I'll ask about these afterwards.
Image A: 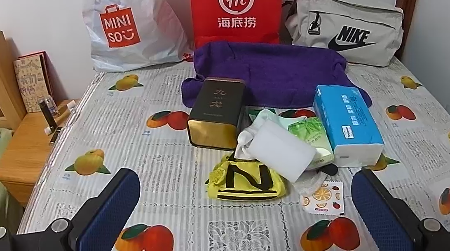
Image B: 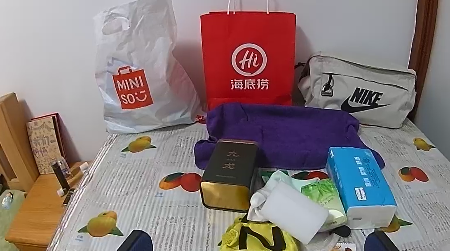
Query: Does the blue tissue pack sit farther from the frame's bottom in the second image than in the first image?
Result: no
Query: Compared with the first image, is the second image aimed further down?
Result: no
